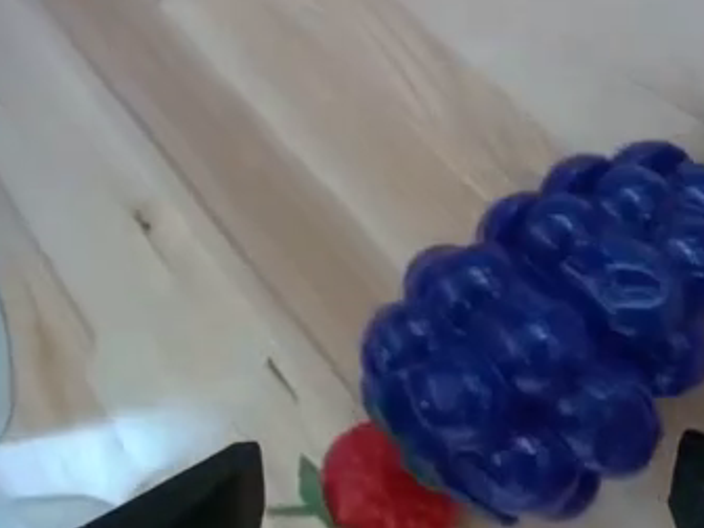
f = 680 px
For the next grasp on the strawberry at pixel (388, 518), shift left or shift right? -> Left, no doubt.
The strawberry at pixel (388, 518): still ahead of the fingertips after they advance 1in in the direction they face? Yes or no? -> No.
